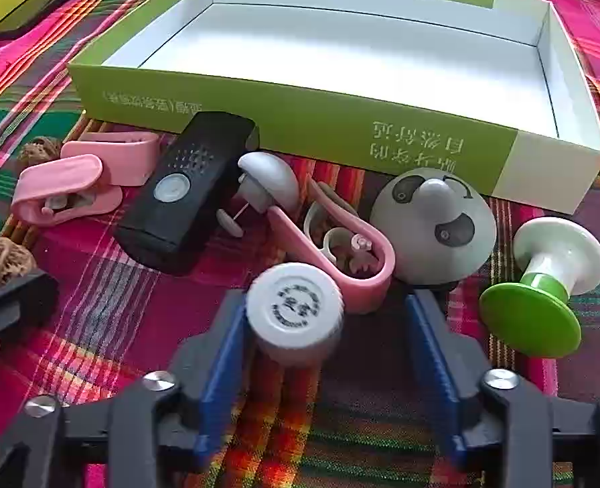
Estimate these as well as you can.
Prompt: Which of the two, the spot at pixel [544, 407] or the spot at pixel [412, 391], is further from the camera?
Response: The spot at pixel [412, 391].

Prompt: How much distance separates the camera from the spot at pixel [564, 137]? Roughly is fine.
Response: 6 inches.

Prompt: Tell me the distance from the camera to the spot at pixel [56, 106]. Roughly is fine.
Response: 8 inches.

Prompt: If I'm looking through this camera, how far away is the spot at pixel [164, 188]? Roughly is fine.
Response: 5 inches.

